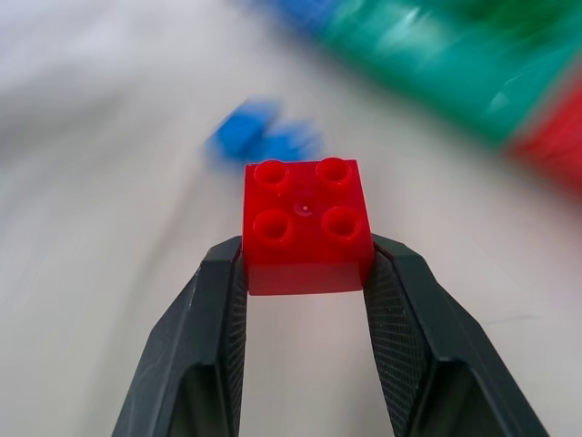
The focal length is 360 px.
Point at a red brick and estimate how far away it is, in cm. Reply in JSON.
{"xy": [306, 225], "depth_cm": 8.6}
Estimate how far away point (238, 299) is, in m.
0.073
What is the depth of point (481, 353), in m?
0.058
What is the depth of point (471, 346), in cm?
5.8
